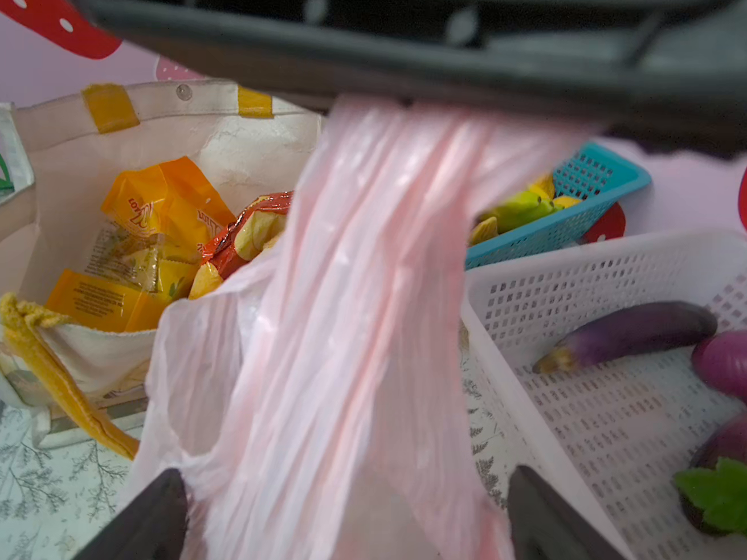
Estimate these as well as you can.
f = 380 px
- What size is the eggplant located at (661,326) along its longest edge?
- 179 mm
- Give me the range from the camera to the blue fruit basket.
- 528 mm
- Not the pixel distance, the real one: how far is the eggplant located at (661,326) from the blue fruit basket located at (597,176)?
- 223 mm
